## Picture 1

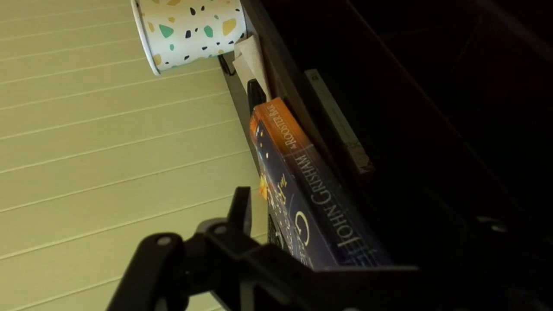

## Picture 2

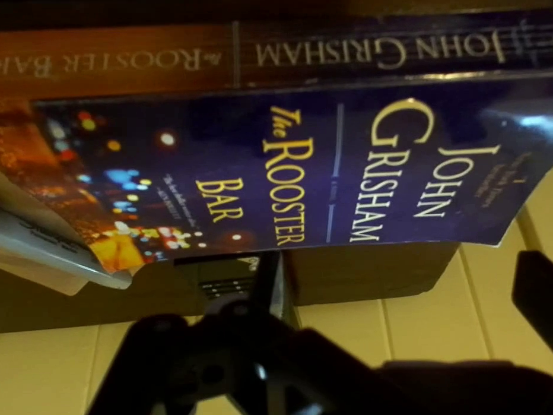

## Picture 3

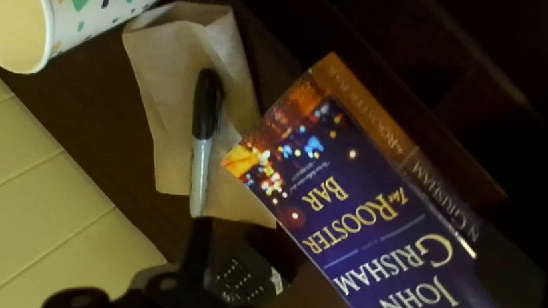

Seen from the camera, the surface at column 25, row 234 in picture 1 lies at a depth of 47.2 cm.
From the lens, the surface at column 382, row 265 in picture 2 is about 29.4 cm away.
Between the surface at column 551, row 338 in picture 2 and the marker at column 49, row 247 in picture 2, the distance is 22.1 cm.
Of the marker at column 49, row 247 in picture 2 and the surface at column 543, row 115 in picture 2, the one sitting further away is the marker at column 49, row 247 in picture 2.
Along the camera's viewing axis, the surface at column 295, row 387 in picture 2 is 9.2 cm out.
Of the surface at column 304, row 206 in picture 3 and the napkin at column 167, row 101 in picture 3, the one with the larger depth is the napkin at column 167, row 101 in picture 3.
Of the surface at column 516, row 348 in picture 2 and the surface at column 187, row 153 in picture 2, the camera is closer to the surface at column 187, row 153 in picture 2.
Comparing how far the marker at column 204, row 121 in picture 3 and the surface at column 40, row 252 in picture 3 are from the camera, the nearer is the marker at column 204, row 121 in picture 3.
